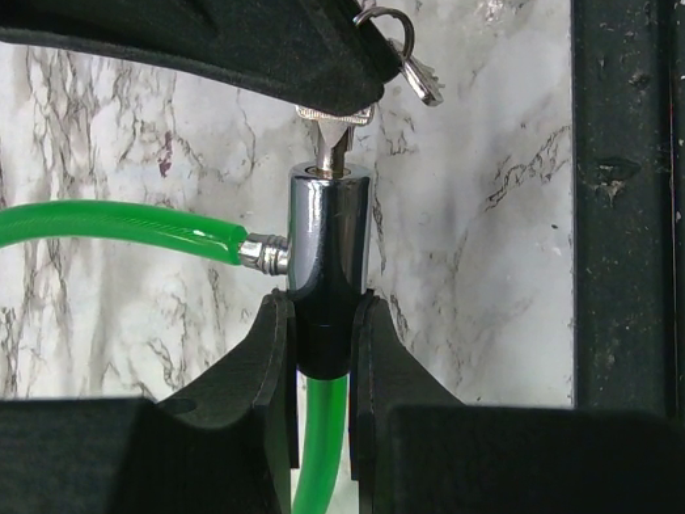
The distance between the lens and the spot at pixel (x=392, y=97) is 0.22 m.
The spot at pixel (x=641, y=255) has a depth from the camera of 0.18 m.
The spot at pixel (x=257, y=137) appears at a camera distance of 0.25 m.
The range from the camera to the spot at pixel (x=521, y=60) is 0.19 m.
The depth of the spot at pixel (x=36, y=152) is 0.34 m.
